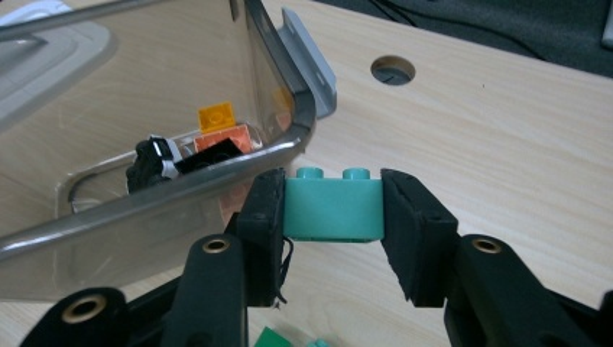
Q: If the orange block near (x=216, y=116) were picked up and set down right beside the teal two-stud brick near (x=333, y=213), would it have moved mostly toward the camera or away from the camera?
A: Toward the camera.
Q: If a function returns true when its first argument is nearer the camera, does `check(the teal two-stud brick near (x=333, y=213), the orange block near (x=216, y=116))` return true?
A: Yes.
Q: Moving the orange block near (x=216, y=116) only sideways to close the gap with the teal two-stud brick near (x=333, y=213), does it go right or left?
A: Right.
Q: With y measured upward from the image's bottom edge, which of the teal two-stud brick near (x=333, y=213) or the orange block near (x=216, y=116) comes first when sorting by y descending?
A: The orange block.
